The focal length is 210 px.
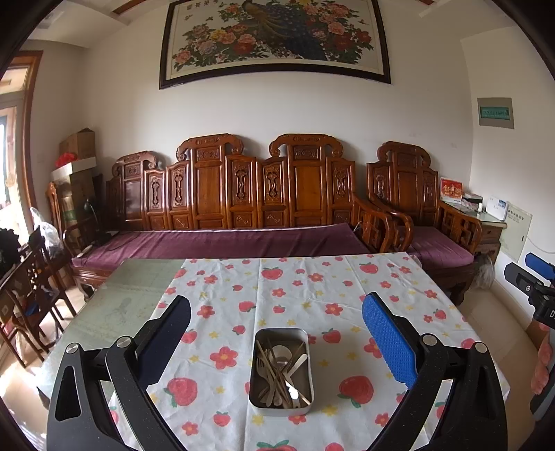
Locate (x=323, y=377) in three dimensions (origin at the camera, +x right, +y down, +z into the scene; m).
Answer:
(0.103, 0.315, 0.393)

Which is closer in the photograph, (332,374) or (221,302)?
(332,374)

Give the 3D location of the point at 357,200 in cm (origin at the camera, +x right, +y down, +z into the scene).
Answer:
(53.5, -24.0, 133.6)

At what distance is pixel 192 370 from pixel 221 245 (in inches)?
34.83

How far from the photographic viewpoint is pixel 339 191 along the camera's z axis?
1.445 meters

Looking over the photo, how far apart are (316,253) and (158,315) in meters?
0.824

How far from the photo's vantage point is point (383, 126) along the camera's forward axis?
1330 mm

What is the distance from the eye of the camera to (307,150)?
54.79 inches

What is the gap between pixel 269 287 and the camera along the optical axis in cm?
70.9

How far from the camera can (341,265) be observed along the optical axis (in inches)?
32.21

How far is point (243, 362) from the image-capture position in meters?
0.438

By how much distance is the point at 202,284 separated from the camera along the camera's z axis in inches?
28.22

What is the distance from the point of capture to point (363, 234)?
127.7 cm

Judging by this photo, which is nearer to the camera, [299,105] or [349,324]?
[349,324]

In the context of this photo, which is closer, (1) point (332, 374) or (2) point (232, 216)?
(1) point (332, 374)

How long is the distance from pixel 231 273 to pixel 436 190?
1719 millimetres

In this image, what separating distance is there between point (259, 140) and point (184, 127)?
60.1 centimetres
